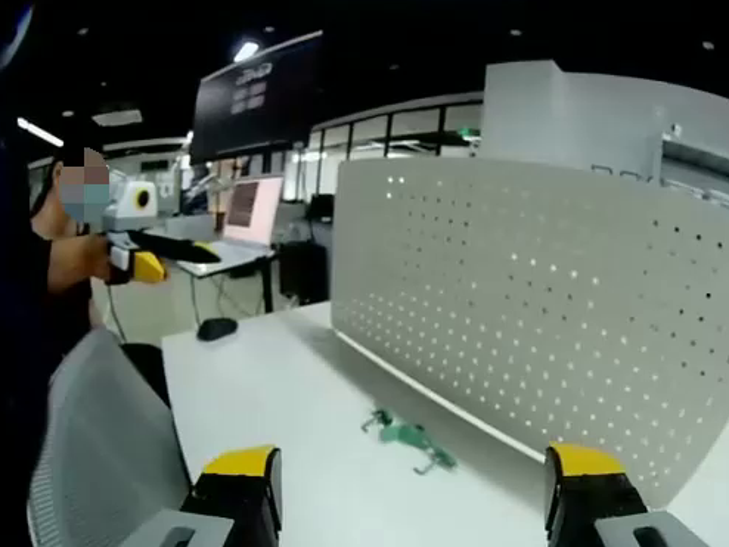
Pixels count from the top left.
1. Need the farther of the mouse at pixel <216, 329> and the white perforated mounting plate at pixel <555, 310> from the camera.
The mouse.
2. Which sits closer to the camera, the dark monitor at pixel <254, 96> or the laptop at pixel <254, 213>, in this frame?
The dark monitor.
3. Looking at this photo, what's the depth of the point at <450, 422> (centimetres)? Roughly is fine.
41 centimetres.
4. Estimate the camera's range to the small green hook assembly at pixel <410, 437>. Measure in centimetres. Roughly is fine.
37 centimetres.
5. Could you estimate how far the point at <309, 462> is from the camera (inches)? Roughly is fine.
13 inches.
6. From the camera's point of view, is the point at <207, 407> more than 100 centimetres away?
No.
